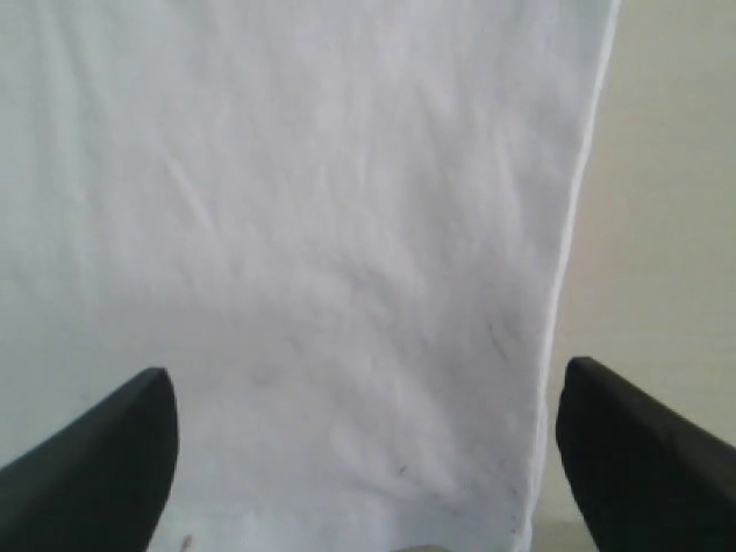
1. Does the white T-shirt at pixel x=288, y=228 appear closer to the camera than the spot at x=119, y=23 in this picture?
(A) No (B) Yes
(A) No
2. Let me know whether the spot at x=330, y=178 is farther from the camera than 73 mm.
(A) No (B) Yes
(B) Yes
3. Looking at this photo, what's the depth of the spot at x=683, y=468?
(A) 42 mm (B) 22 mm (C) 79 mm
(C) 79 mm
